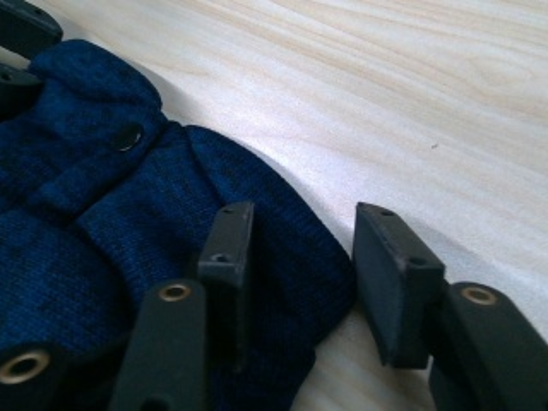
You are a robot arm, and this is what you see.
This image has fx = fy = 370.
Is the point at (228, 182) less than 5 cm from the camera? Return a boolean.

False

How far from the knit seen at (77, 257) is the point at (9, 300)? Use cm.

That's roughly 1.5 cm.

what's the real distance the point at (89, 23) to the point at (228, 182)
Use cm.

approx 14.5 cm

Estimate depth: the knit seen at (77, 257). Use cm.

Close to 8.0 cm.

